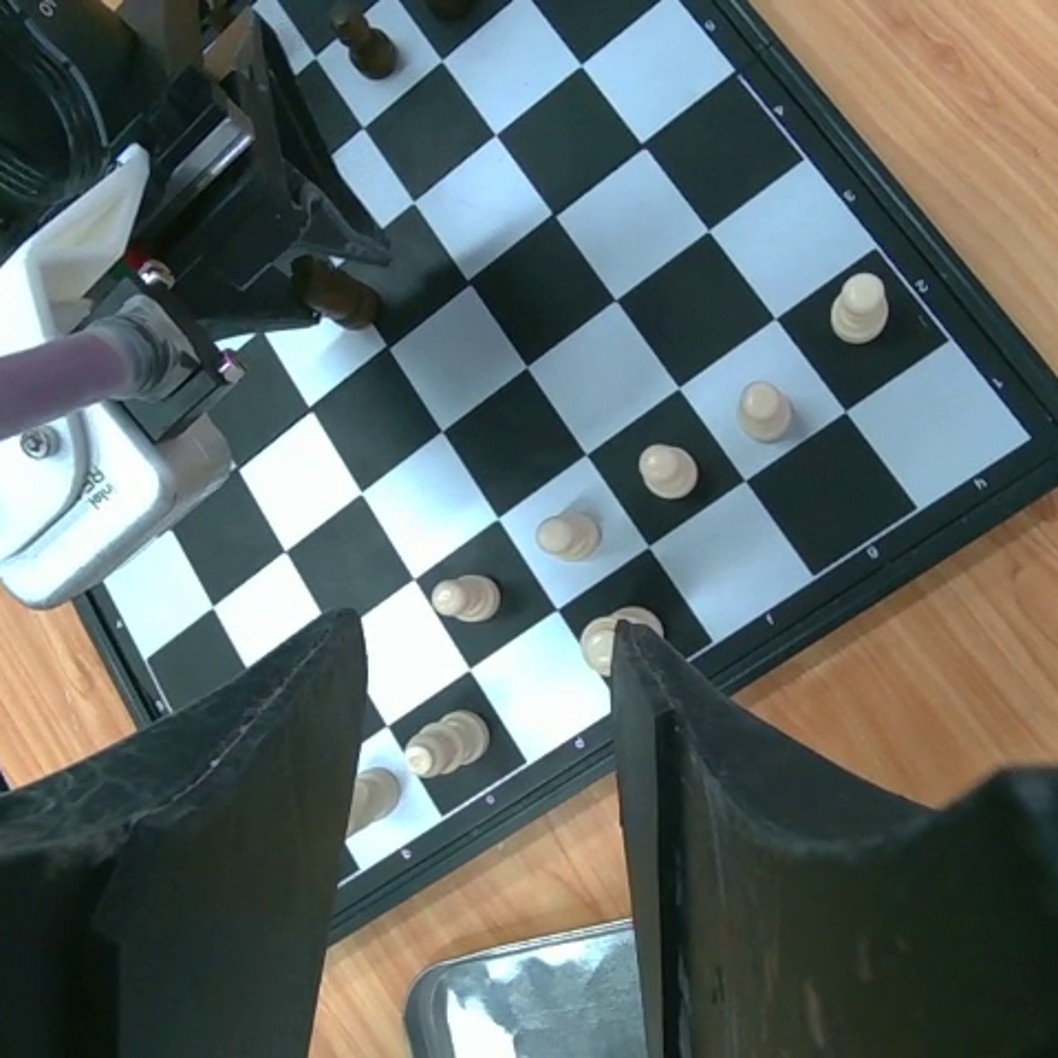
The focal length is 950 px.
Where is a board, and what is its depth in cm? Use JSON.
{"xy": [624, 192], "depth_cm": 30.4}
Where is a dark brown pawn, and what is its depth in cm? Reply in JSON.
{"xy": [333, 292], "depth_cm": 30.5}
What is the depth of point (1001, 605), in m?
0.284
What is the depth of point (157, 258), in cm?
18.8
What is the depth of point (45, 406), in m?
0.140
